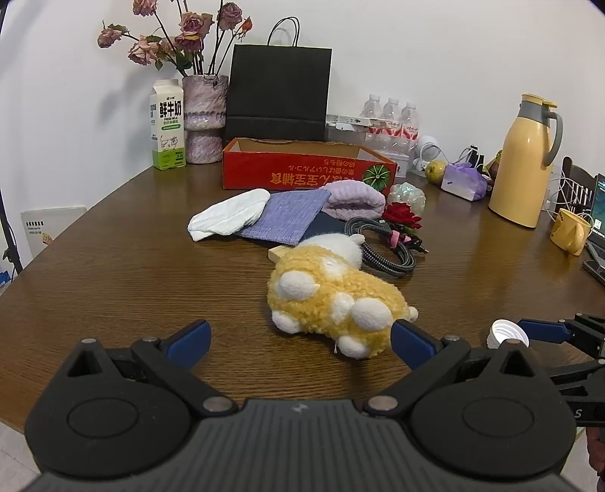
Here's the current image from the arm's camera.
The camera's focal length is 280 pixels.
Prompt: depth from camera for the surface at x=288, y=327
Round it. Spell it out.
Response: nineteen centimetres

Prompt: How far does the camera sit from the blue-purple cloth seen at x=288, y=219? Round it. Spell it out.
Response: thirty-two centimetres

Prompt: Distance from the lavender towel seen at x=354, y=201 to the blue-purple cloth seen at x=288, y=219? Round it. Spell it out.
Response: twelve centimetres

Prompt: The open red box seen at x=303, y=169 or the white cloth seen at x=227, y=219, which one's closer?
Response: the white cloth

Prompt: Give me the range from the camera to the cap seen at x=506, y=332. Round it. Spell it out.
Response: nineteen centimetres

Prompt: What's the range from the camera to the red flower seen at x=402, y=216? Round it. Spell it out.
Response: thirty-seven centimetres

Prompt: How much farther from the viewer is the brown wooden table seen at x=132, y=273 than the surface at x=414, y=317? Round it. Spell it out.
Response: six centimetres

